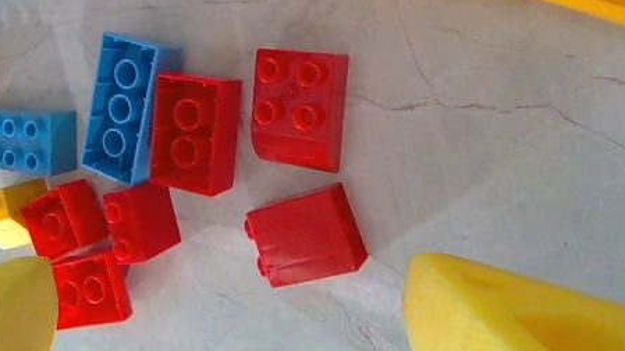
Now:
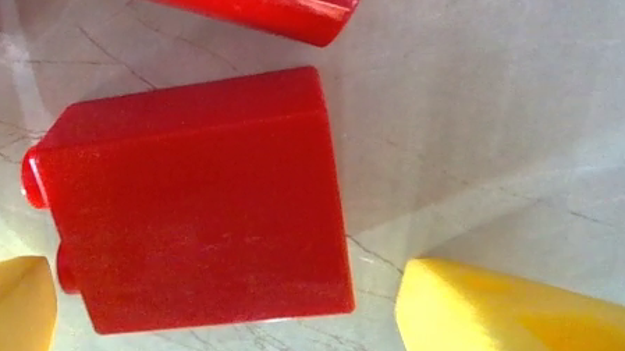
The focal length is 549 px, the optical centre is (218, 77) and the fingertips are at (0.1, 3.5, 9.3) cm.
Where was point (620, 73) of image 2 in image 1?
[451, 172]
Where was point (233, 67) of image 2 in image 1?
[313, 185]
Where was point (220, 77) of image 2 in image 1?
[309, 189]
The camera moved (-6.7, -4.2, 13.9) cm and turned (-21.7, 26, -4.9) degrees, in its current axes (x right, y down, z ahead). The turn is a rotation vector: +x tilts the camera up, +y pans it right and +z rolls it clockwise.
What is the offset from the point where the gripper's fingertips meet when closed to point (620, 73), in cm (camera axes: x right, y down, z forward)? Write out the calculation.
In image 1: (451, 172)
Lens distortion: small
Corrected for the turn = (451, 172) rotated by (21.7, -26, 4.9) degrees = (188, -33)
Shift in x = 188 - 620 = -432 px
Pixels from centre = 188 - 218 = -30 px
Depth = (focal length · move right - pixels from centre · move ahead) / shift = (549 · (-6.7) - (-30) · 13.9) / (-432) = (-3678.3 - (-417)) / (-432) = -3261.3 / (-432) = 7.5 cm
Right of the camera = (x - centre x) · depth / focal length = (620 - 218) · 7.5 / 549 = 5.5 cm
Down from the camera = (y - centre y) · depth / focal length = (73 - 77) · 7.5 / 549 = -0.1 cm
Offset = (right, down, depth) - fingertips = (5.5, -0.1, 7.5) - (0.1, 3.5, 9.3) = (5.4, -3.6, -1.8) cm
Between the fingers? no
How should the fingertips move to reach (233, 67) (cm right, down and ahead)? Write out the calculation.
In image 1: (313, 185)
Lens distortion: small
Corrected for the turn = (313, 185) rotated by (21.7, -26, 4.9) degrees = (55, -32)
Shift in x = 55 - 233 = -178 px
Pixels from centre = 55 - 218 = -163 px
Depth = (focal length · move right - pixels from centre · move ahead) / shift = (549 · (-6.7) - (-163) · 13.9) / (-178) = (-3678.3 - (-2265.7)) / (-178) = -1412.6 / (-178) = 7.9 cm
Right of the camera = (x - centre x) · depth / focal length = (233 - 218) · 7.9 / 549 = 0.2 cm
Down from the camera = (y - centre y) · depth / focal length = (67 - 77) · 7.9 / 549 = -0.1 cm
Offset = (right, down, depth) - fingertips = (0.2, -0.1, 7.9) - (0.1, 3.5, 9.3) = (0.1, -3.6, -1.4) cm
Between the fingers? no
